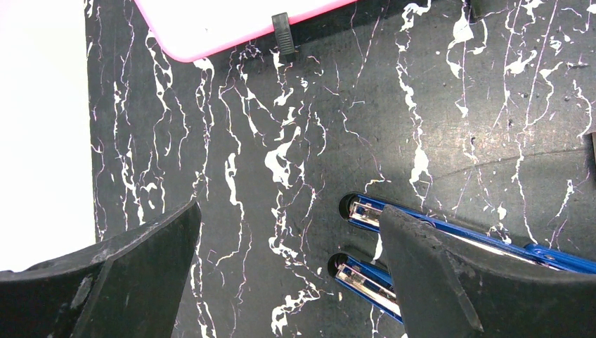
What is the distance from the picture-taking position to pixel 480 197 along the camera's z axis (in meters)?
0.232

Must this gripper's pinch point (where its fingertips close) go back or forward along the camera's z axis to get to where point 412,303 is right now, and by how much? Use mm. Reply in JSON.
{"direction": "back", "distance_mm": 42}

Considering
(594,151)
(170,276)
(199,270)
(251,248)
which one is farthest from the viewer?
(199,270)

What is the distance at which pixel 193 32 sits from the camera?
26.5 centimetres

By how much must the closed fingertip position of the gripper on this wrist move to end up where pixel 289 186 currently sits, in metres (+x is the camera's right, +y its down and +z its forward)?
(0.000, -0.004, 0.138)

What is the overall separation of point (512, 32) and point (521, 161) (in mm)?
97

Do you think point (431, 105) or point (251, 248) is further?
point (251, 248)

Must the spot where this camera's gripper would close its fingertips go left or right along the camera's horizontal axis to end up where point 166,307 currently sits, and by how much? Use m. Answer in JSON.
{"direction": "left", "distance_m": 0.044}

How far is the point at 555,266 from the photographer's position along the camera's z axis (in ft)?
0.660

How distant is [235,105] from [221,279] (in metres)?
0.180

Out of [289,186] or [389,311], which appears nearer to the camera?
[389,311]

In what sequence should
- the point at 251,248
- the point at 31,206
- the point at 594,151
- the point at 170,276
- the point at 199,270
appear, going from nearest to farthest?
1. the point at 170,276
2. the point at 594,151
3. the point at 251,248
4. the point at 199,270
5. the point at 31,206

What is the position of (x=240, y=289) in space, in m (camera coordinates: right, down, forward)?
(-0.053, 0.119, 0.308)

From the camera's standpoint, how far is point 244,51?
0.304 metres

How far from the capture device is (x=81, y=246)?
1.282 ft

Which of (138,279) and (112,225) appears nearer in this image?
(138,279)

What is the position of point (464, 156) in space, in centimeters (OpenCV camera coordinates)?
(13.5, -1.2, 23.6)

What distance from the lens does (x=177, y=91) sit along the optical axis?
334 millimetres

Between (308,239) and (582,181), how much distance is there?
20.9 centimetres

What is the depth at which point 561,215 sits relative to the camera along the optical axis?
0.704ft

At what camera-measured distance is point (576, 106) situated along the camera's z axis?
0.211 m

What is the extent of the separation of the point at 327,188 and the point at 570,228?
179mm

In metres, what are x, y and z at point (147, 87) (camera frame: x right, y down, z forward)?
(-0.167, -0.097, 0.348)

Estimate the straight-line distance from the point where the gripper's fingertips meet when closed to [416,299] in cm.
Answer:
6.9

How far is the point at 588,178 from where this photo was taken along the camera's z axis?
209 mm

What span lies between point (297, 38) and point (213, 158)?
14.5 centimetres

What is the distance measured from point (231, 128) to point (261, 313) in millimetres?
186
